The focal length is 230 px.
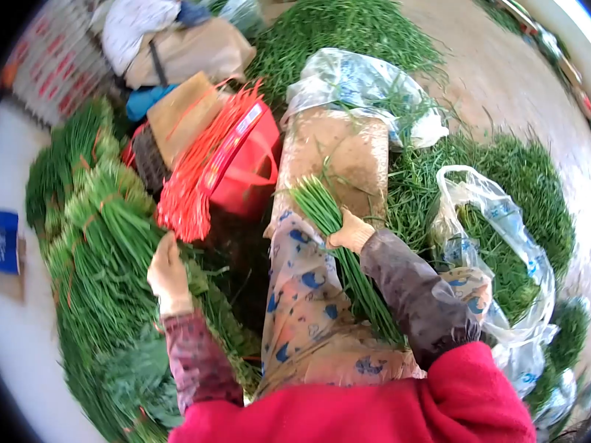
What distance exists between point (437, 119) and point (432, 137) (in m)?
0.07

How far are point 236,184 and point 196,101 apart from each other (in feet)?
1.49

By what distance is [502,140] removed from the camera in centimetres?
83.9

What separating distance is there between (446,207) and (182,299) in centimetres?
64.1

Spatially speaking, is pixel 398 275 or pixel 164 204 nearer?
pixel 398 275

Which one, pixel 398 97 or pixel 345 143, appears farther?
pixel 398 97

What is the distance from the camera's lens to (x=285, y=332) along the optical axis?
415 mm

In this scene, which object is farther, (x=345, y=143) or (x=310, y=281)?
(x=345, y=143)

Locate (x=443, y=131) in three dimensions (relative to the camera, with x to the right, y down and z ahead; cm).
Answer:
(52.3, -32.8, 63.7)

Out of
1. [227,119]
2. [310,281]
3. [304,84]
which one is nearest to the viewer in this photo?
[310,281]

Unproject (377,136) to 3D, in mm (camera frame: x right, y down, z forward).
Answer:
(251, -270, 641)

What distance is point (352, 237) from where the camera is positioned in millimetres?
418

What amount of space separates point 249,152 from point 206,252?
0.56 m

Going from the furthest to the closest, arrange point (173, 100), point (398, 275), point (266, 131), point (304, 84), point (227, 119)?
point (173, 100) → point (304, 84) → point (266, 131) → point (227, 119) → point (398, 275)

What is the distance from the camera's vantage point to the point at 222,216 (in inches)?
37.72

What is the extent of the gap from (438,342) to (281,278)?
1.069 ft

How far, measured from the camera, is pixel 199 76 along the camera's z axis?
738mm

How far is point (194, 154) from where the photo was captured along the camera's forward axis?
526 millimetres

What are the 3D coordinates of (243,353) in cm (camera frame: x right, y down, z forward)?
(-15.8, 38.2, 56.9)

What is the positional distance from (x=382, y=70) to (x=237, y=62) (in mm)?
649

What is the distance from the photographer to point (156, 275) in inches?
12.81

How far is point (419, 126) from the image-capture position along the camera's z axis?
0.67 metres

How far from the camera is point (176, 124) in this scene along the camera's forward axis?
2.343 feet
